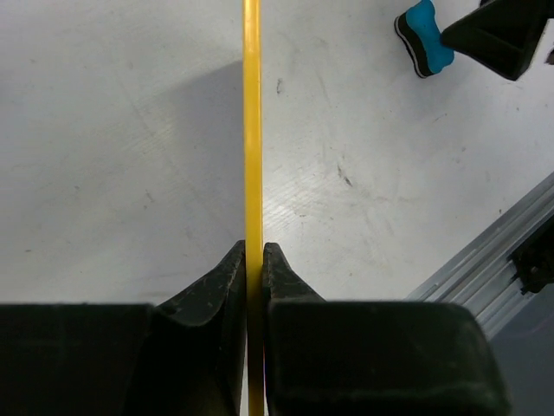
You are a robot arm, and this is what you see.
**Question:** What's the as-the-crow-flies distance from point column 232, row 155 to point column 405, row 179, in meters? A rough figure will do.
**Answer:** 0.20 meters.

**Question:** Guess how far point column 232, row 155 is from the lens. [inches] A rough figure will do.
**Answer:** 12 inches.

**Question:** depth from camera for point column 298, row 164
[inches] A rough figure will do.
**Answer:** 13 inches.

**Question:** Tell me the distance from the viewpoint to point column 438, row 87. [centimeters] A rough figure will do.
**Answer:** 38 centimeters.

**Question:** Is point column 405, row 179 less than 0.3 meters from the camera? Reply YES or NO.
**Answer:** NO.

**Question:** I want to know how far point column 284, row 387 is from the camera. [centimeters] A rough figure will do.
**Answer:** 4 centimeters.

